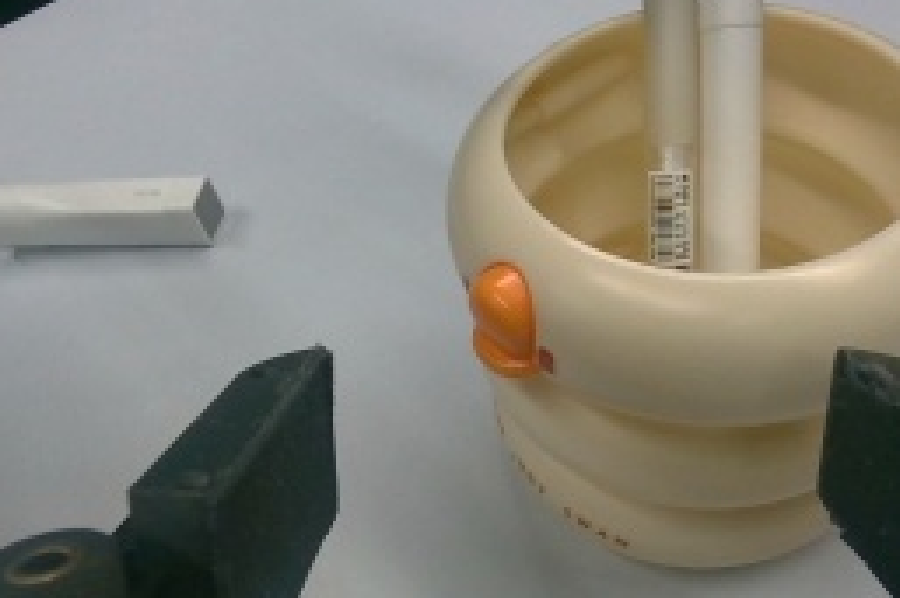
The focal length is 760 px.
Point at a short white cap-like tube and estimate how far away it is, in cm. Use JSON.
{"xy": [99, 208], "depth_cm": 27.7}
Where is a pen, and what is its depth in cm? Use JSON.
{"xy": [705, 92], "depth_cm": 15.7}
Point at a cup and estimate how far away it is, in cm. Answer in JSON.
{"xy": [726, 302], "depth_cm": 11.5}
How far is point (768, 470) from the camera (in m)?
0.14
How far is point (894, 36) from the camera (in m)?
0.31
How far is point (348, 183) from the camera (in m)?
0.30
